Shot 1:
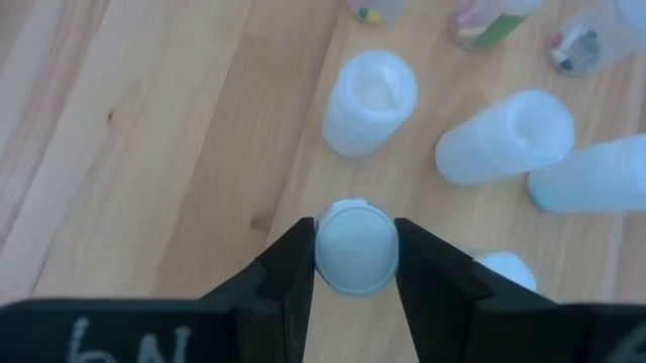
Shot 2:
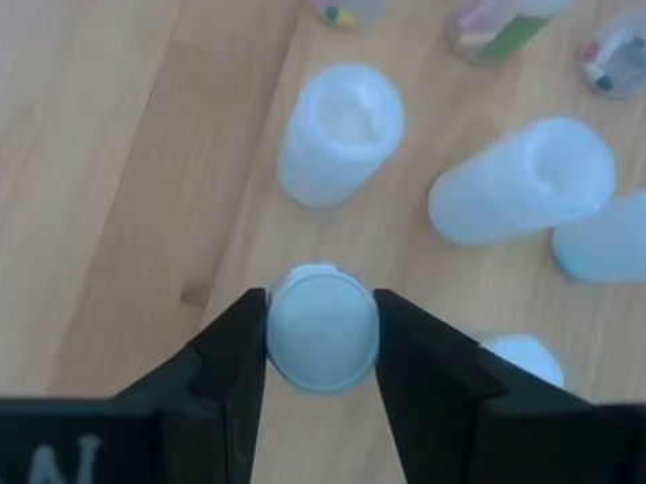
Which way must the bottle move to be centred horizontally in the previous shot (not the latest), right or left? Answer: left
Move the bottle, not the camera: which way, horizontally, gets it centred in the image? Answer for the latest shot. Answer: left
